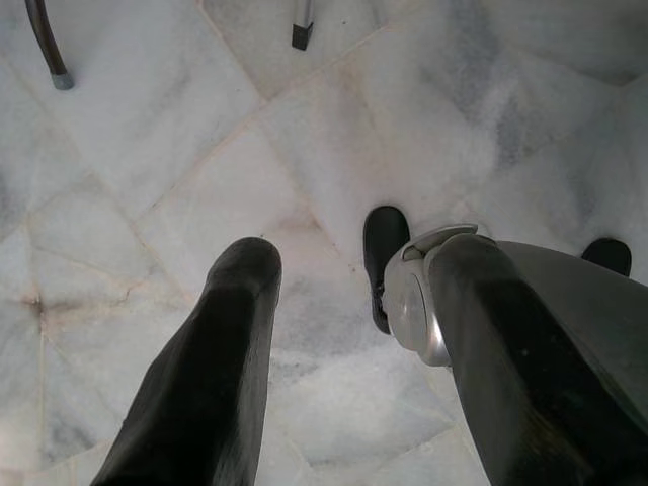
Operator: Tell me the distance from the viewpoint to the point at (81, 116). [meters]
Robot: The depth is 0.59 metres.
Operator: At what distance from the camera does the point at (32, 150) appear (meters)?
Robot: It's roughly 0.61 metres from the lens.
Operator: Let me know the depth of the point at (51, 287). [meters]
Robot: The depth is 0.64 metres.
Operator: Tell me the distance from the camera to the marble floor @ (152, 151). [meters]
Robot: Maybe 0.60 metres.
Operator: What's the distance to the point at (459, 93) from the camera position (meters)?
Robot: I'd estimate 0.57 metres.
